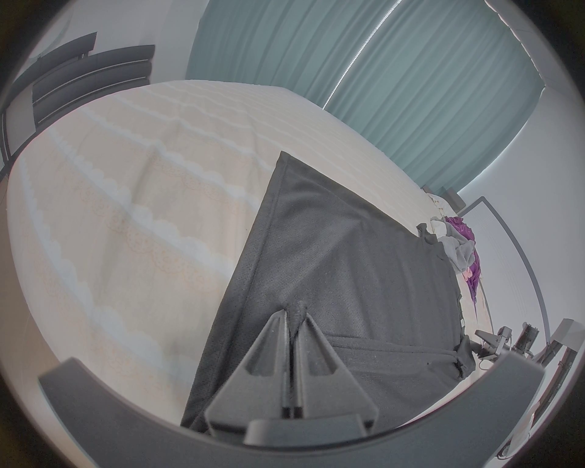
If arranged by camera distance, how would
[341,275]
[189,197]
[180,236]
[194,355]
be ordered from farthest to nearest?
[341,275]
[189,197]
[180,236]
[194,355]

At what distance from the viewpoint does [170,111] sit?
0.191 meters

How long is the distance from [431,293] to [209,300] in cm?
36.8

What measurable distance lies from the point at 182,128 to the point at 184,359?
27.8 centimetres

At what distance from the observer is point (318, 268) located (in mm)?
146

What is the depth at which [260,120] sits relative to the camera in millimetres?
308

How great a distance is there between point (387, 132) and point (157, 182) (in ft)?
5.490

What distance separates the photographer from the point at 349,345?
11.6 centimetres

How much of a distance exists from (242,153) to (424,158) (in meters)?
1.817

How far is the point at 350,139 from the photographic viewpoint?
2.133 ft

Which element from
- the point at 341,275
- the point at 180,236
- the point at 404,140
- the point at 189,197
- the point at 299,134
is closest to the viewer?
the point at 180,236

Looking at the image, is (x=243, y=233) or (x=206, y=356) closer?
(x=206, y=356)

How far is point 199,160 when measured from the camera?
0.160 m

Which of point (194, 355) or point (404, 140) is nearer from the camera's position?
point (194, 355)

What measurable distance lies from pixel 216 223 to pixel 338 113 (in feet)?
5.072

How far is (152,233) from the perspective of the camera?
0.098 metres

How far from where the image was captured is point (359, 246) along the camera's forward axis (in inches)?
7.66

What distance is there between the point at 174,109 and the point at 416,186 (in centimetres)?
145.1

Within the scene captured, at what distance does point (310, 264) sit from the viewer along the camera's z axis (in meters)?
0.146

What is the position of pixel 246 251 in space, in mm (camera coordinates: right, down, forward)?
(-38, 14, 129)

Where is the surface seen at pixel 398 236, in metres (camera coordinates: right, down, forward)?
(0.219, 0.005, 0.286)

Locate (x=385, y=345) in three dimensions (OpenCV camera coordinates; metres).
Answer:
(0.099, 0.118, 0.130)
